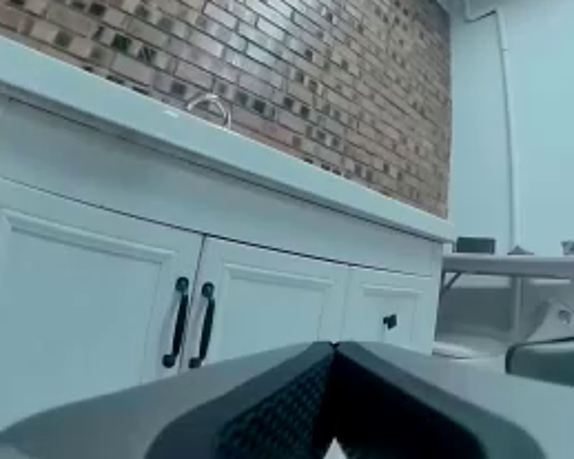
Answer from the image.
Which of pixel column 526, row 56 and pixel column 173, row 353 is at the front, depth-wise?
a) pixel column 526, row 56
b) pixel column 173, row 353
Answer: b)
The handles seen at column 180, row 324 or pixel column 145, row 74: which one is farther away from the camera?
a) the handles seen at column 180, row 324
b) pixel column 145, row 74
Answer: b)
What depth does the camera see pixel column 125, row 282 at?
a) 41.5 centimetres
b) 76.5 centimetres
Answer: a)
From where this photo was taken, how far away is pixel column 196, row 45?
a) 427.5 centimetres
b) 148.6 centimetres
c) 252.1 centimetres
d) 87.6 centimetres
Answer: d)
